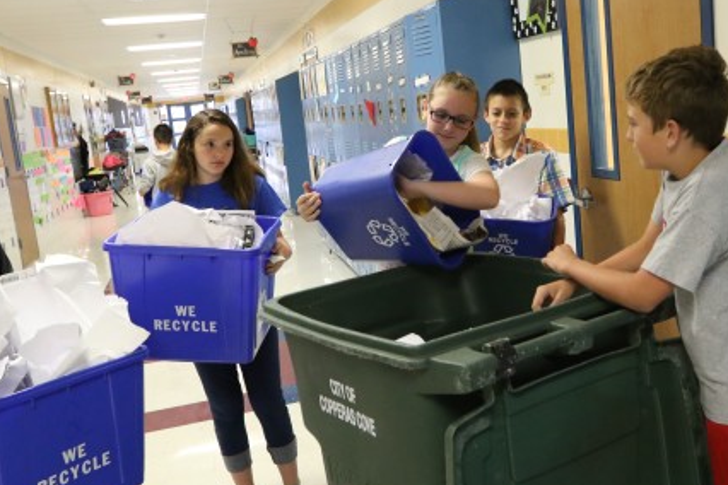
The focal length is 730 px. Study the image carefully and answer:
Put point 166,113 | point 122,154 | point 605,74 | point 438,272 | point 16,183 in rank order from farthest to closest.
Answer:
point 166,113 → point 122,154 → point 16,183 → point 605,74 → point 438,272

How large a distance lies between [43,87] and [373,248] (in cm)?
1195

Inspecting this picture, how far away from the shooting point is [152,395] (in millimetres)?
4274

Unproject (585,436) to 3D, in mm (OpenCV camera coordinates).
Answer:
(400, 351, 1292)

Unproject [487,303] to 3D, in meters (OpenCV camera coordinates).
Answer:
(0.32, 0.16, 1.88)

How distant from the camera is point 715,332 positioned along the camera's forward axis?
1419 mm

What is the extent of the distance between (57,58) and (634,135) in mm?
13977

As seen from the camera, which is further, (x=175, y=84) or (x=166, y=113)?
(x=166, y=113)

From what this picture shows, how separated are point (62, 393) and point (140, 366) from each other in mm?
197

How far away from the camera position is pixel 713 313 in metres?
1.41

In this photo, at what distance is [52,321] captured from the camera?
1.72 meters

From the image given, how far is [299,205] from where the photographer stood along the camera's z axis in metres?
1.89

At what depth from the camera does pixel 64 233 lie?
11249mm

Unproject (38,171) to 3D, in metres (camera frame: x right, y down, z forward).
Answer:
(-4.60, -1.02, 10.79)

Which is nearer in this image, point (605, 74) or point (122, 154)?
point (605, 74)

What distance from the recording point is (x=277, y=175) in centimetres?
1307

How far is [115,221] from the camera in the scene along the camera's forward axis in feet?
40.9

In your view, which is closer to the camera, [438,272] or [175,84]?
[438,272]

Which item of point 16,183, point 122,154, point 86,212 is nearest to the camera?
point 16,183

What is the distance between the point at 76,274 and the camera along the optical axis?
5.81ft

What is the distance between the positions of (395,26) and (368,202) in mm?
2971

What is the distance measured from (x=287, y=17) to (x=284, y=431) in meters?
8.67

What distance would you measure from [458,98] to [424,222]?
52cm
